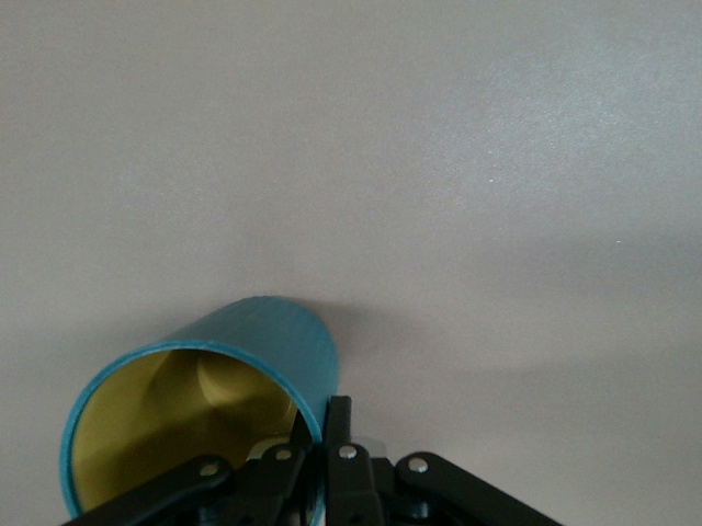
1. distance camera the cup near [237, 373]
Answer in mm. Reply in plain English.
The cup near [237, 373] is at a depth of 212 mm.
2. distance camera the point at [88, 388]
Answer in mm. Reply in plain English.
The point at [88, 388] is at a depth of 131 mm.
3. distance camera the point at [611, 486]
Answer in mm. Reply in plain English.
The point at [611, 486] is at a depth of 208 mm.
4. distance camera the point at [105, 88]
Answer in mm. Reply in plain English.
The point at [105, 88] is at a depth of 210 mm.
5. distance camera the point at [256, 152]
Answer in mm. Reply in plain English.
The point at [256, 152] is at a depth of 207 mm.
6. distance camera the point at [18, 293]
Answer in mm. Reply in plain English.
The point at [18, 293] is at a depth of 221 mm.
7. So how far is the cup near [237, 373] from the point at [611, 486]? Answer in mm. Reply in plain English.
The Euclidean distance from the cup near [237, 373] to the point at [611, 486] measures 194 mm.
